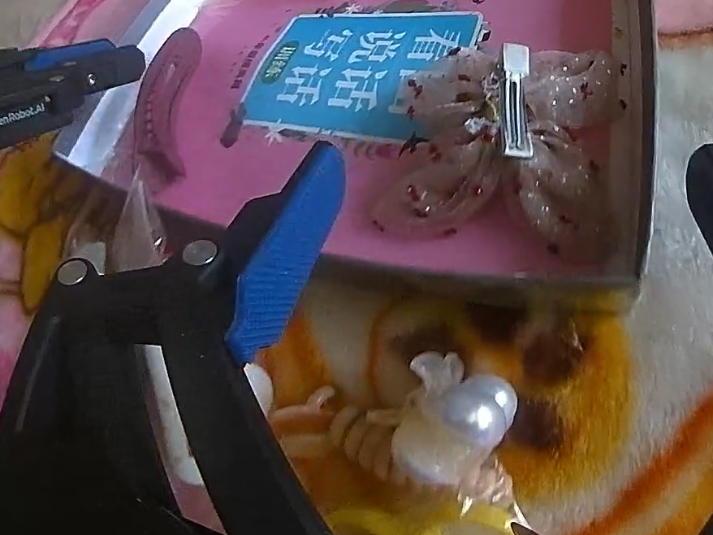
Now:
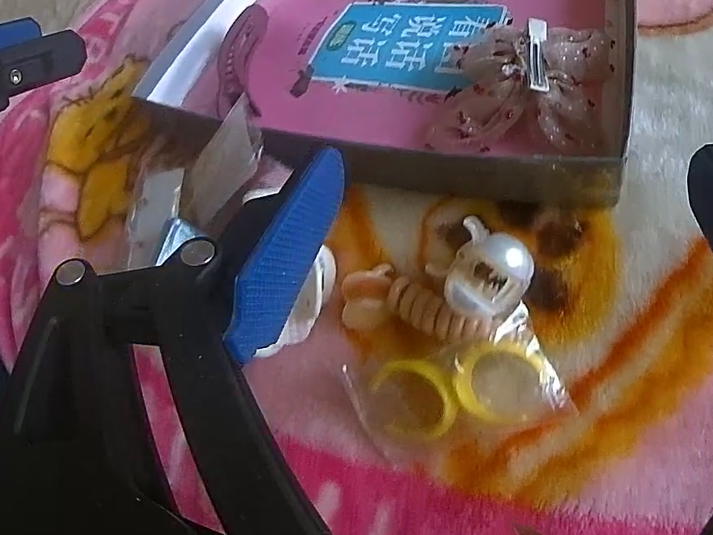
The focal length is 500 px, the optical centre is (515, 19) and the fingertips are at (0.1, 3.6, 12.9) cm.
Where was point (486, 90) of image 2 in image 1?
[444, 156]
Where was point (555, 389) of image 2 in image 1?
out of view
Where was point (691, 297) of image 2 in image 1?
out of view
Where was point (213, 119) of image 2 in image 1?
[121, 188]
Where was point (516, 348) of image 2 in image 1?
[490, 517]
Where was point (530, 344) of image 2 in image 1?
[509, 513]
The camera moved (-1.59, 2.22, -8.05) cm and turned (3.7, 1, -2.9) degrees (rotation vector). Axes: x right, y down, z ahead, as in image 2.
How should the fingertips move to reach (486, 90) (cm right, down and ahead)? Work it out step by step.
Match in image 1: (444, 156)
Lens distortion: small
With the camera's turn undone = (444, 156) rotated by (-3.7, -1, 2.9) degrees = (426, 188)
Disparity in y = 188 − 90 = 98 px
Pixels from centre = 188 − 19 = 169 px
Depth = (focal length × move down − pixels from centre × move ahead) ÷ disparity = (500 × 2.22 − 169 × (-8.05)) ÷ 98 = (1110 − (-1360.45)) ÷ 98 = 2470.45 ÷ 98 = 25.2 cm
Right of the camera = (x − centre x) × depth ÷ focal length = (486 − 515) × 25.2 ÷ 500 = -1.5 cm
Down from the camera = (y − centre y) × depth ÷ focal length = (90 − 19) × 25.2 ÷ 500 = 3.6 cm
From the fingertips = (right, down, depth) − fingertips = (-1.5, 3.6, 25.2) − (0.1, 3.6, 12.9) = (-1.6, 0.0, 12.3) cm
Would closing now pinch that exact spot? no
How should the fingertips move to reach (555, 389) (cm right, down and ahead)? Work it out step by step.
Match in image 1: out of view, so can't triangulate
Depth by eye ≈ 14.4 cm
Right of the camera ≈ 1.5 cm
Down from the camera ≈ 13.3 cm
From the fingertips = (right, down, depth) − fingertips = (1.5, 13.3, 14.4) − (0.1, 3.6, 12.9) = (1.4, 9.7, 1.5) cm
Would closing now pinch that exact spot? no
